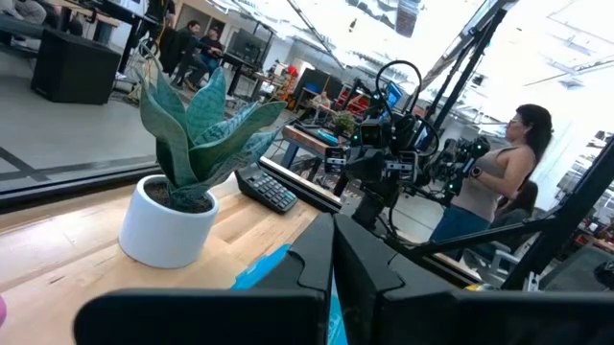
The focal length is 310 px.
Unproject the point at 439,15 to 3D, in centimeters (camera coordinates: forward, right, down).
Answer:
(434.2, 184.0, -224.9)

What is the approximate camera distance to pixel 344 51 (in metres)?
4.821

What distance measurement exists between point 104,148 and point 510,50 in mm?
4896

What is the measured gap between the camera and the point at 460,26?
170.11 inches

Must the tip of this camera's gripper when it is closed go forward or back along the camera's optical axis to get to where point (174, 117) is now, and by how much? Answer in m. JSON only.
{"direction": "forward", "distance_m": 0.184}

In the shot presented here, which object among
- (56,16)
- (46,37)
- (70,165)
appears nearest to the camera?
(70,165)

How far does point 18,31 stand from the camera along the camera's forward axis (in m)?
2.797

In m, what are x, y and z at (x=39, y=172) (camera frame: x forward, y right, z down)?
(1.882, -1.650, -0.014)

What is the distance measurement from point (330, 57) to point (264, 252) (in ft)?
15.864

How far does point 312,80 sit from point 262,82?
2.881 feet

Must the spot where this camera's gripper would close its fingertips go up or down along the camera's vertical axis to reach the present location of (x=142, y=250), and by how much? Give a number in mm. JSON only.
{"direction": "down", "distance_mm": 63}

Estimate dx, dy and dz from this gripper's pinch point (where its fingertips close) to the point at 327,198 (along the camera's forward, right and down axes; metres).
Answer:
(0.708, 0.038, 0.043)

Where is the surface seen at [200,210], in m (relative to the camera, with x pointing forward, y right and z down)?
(0.371, -0.130, 0.042)

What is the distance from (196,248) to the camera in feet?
1.214

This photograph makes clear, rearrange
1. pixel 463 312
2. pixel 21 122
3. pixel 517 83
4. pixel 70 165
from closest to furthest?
pixel 463 312 < pixel 70 165 < pixel 21 122 < pixel 517 83

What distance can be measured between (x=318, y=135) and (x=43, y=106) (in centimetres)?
257.3

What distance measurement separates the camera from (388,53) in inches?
185.23

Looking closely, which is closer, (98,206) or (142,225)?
(142,225)

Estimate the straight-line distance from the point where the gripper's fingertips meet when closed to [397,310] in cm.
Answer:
5.7

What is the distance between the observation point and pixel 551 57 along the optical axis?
398.8cm

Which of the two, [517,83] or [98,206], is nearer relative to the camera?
[98,206]

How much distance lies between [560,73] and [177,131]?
526.1 cm

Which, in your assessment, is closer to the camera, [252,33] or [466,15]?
[466,15]

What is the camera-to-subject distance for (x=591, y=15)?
3.498 m

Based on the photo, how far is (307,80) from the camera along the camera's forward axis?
162.55 inches

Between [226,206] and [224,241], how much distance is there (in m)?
0.116

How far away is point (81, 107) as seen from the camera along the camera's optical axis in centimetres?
307.6
